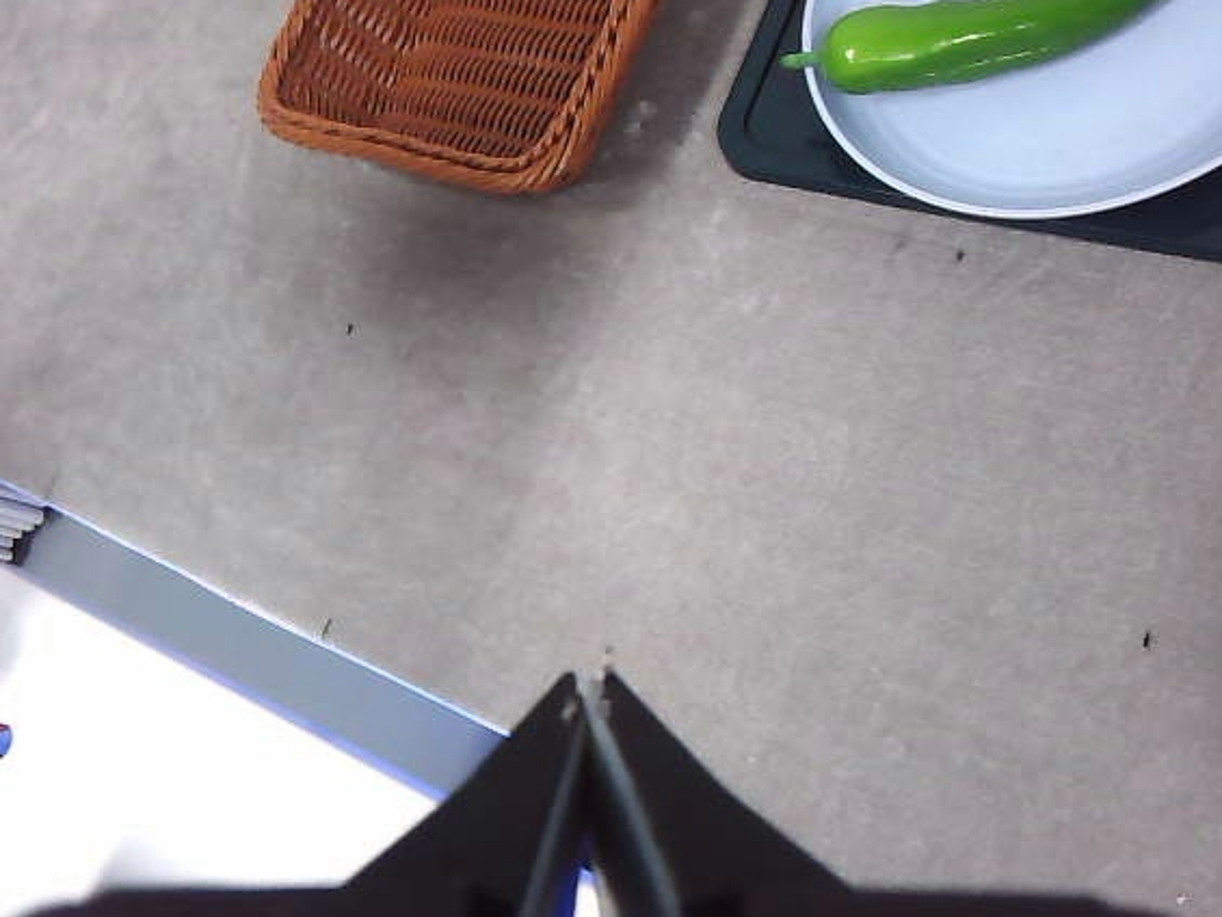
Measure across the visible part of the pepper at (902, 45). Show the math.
Physical span ≈ 13.2 cm
Opposite edges: (783, 57), (1119, 26)
Span in the image = sqrt((1119 - 783)^2 + (57 - 26)^2) = 337 px
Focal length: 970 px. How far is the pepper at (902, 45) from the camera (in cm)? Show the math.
Depth = focal length * physical span / span in the image = 970 * 13.2 / 337 = 38.0 cm
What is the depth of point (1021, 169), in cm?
39.5
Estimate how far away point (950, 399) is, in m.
0.388
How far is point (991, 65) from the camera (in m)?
0.394
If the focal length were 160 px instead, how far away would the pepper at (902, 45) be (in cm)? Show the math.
Depth = focal length * physical span / span in the image = 160 * 13.2 / 337 = 6.3 cm
